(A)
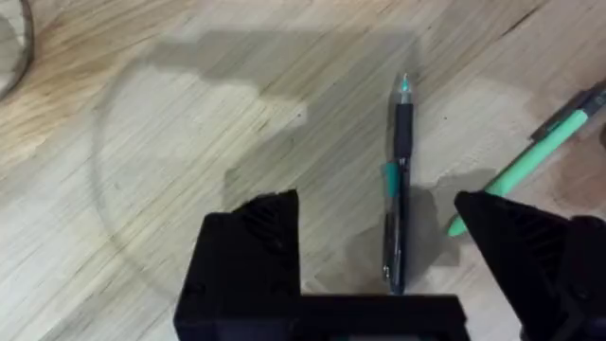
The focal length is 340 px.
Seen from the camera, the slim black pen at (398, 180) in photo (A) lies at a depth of 8.9 inches.
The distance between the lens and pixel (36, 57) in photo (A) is 8.2 inches.
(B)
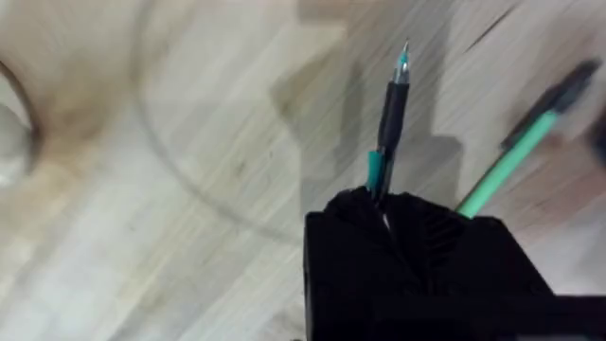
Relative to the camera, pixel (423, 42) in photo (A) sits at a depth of 8.5 inches.
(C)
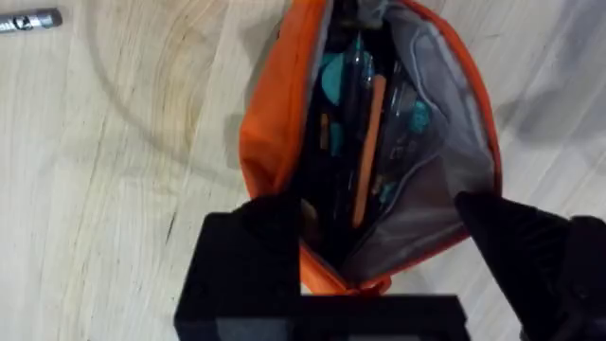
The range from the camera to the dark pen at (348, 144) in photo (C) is 9.2 inches.
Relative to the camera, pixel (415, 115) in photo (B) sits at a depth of 8.7 inches.
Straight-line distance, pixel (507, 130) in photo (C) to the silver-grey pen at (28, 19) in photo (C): 13.6 inches.
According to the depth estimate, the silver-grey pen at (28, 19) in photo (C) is 8.4 inches from the camera.
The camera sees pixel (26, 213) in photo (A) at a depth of 8.8 inches.
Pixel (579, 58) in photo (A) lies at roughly 8.7 inches from the camera.
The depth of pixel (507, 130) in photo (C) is 10.7 inches.
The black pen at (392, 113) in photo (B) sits 7.5 inches from the camera.
